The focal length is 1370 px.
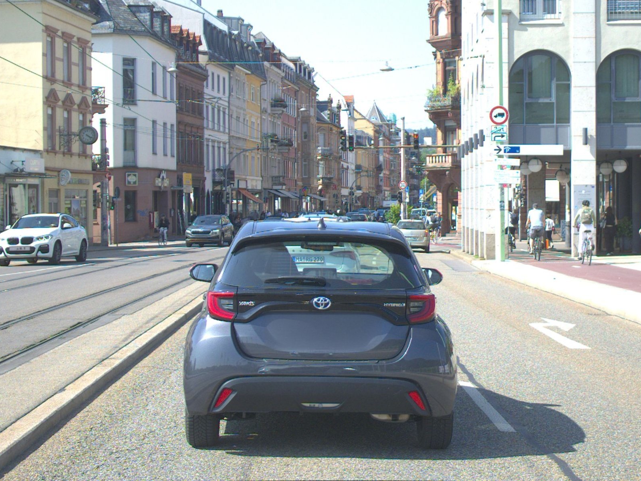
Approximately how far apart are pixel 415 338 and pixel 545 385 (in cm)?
466

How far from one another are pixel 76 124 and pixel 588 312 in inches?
2011

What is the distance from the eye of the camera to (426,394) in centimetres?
824

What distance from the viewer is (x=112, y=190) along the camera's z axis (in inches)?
3094

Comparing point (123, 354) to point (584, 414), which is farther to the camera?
point (123, 354)

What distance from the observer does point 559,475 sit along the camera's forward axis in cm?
814

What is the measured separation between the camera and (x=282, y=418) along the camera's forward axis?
325 inches

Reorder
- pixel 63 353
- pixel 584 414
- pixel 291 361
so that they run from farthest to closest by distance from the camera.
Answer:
pixel 63 353, pixel 584 414, pixel 291 361

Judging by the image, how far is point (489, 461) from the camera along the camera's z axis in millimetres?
8654

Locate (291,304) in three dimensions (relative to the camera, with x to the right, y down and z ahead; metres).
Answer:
(-0.18, 0.39, 8.39)

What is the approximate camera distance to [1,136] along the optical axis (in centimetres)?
6027

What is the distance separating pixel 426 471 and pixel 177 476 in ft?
4.88

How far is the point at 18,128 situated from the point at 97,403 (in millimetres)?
57865

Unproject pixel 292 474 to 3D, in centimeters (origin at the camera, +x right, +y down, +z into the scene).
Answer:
(-16, 138, 813)

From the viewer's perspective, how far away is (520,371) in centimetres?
1379

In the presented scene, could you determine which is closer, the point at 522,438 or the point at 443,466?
the point at 443,466

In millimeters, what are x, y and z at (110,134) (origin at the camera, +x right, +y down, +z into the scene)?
(-10572, -5314, 69177)

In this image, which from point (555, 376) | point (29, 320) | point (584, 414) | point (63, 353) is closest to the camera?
point (584, 414)

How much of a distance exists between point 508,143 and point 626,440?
3217 cm

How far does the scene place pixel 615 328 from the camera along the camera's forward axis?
18920mm

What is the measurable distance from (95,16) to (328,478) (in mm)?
67199

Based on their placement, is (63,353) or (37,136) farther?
(37,136)

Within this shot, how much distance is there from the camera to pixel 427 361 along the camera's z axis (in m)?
8.32
